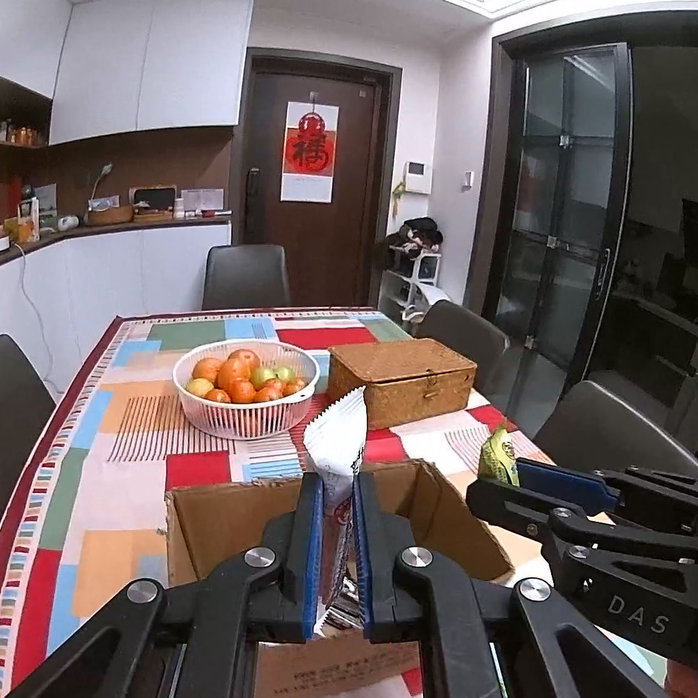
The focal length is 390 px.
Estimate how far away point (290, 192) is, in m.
2.179
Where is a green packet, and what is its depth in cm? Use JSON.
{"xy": [498, 457], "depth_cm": 14.6}
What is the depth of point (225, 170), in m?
1.847
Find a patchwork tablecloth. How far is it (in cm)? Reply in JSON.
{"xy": [104, 461], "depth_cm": 49.6}
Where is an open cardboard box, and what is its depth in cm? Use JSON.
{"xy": [217, 524], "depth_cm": 30.3}
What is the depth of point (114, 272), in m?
1.671
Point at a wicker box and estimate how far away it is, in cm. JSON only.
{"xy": [400, 380], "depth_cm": 62.6}
